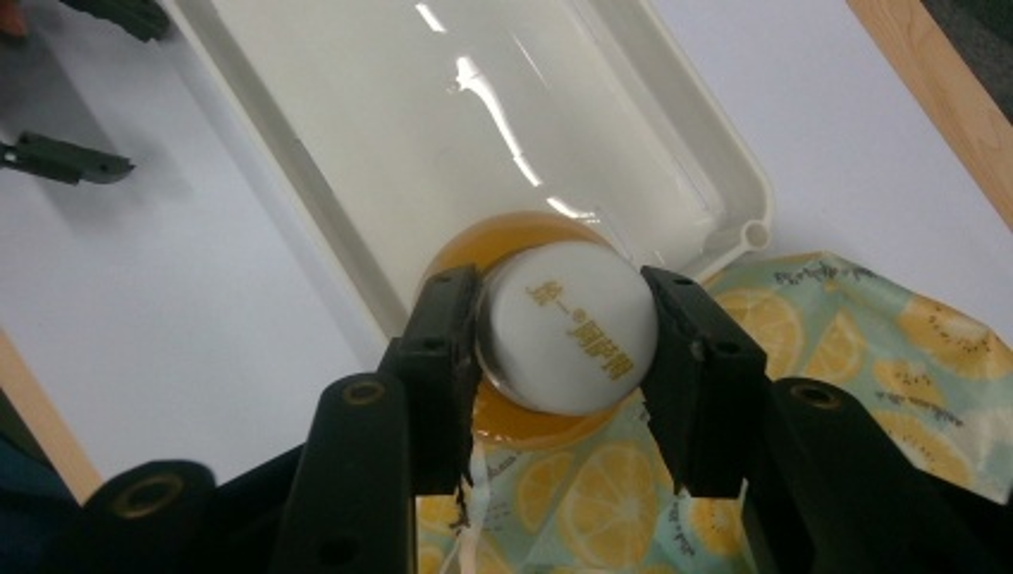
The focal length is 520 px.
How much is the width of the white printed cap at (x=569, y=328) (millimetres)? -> About 32 millimetres.
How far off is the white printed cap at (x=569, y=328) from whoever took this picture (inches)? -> About 3.6 inches.
